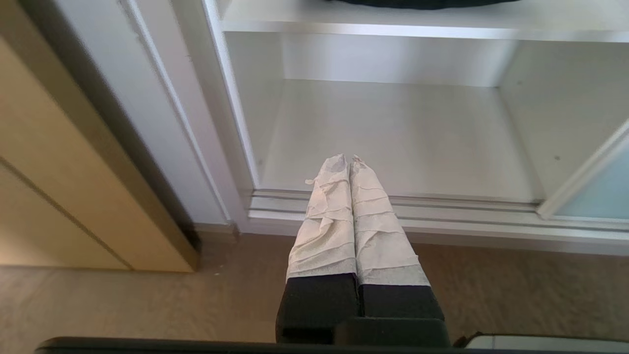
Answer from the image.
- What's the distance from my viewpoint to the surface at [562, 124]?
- 80.7 cm.
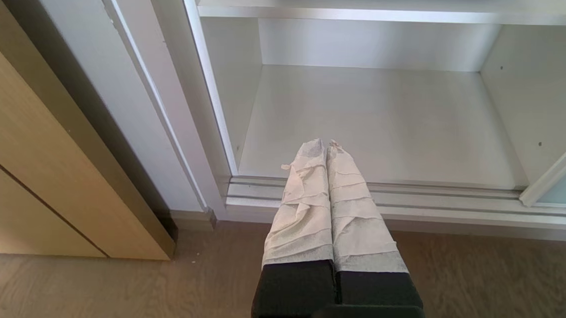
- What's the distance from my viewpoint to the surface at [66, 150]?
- 48.6 cm.
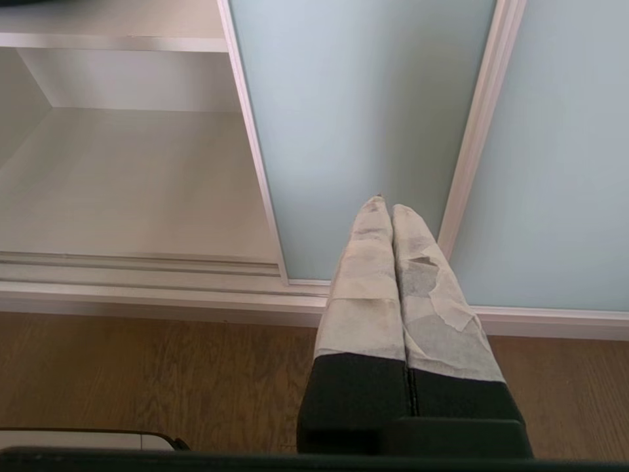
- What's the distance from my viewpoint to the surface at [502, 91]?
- 43.4 cm.
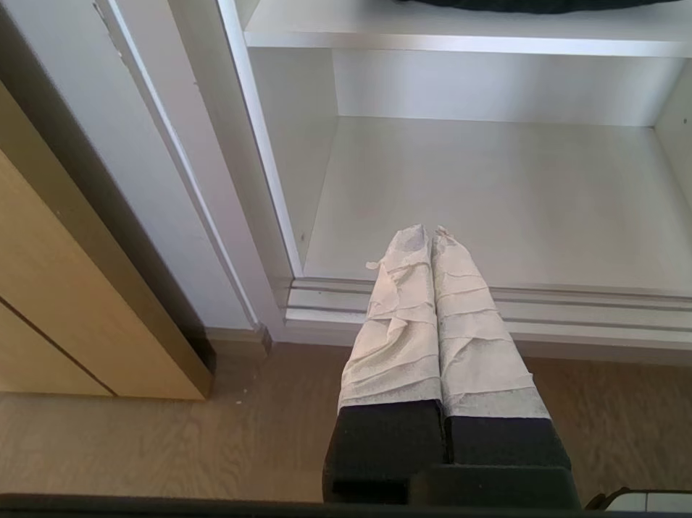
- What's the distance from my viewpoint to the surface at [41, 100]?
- 48.1 cm.
